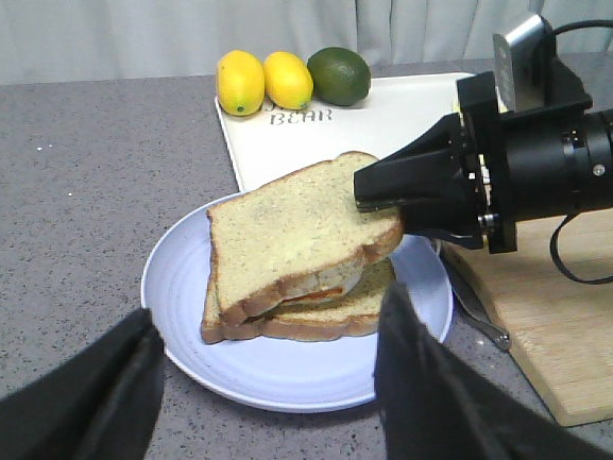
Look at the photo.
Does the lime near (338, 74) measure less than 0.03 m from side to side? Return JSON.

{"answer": false}

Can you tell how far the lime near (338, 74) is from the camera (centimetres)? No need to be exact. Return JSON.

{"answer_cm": 63}

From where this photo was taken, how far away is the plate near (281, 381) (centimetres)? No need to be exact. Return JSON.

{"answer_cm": 34}

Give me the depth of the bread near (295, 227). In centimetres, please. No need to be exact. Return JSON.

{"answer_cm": 36}

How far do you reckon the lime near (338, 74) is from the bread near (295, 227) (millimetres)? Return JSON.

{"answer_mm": 339}

